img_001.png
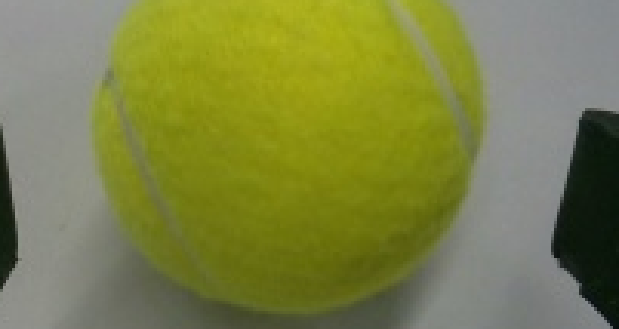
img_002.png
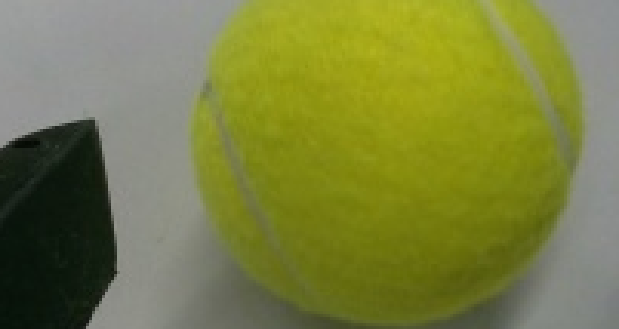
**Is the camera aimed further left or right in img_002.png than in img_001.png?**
Left.

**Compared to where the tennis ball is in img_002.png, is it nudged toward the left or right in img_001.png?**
Left.

